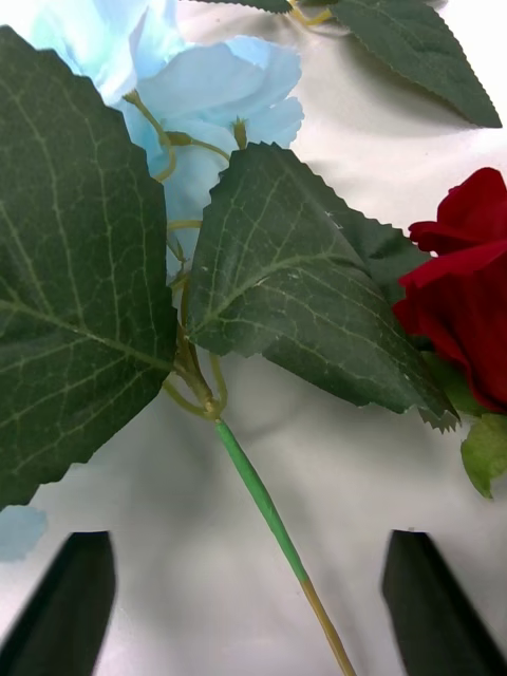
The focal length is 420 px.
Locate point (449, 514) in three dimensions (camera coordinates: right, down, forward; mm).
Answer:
(56, 50, 117)

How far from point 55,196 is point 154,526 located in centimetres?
9.4

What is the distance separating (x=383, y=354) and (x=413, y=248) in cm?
7.1

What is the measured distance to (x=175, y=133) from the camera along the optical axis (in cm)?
10.3

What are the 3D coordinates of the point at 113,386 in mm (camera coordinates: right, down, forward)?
(-28, 10, 85)

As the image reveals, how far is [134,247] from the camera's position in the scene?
86mm

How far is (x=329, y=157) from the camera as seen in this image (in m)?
0.152

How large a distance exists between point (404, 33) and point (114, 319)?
15.1cm

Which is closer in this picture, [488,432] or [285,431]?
[488,432]

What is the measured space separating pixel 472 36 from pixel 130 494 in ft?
0.697

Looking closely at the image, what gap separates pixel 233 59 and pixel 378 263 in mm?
76

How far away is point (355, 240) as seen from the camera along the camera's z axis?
140mm

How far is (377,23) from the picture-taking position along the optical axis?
0.150 metres

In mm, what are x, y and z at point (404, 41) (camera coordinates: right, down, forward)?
(55, -108, 149)

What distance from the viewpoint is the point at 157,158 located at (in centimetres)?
10.0

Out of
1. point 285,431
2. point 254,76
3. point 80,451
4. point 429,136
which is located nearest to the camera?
point 80,451

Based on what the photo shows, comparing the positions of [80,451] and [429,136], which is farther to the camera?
[429,136]

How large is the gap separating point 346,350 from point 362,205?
84mm

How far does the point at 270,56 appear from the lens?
0.103 metres

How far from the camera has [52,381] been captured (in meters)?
0.077

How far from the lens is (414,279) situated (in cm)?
9.1

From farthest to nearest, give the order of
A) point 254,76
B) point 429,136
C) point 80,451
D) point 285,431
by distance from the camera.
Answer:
point 429,136 > point 285,431 > point 254,76 > point 80,451

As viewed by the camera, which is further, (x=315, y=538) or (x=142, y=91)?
(x=315, y=538)
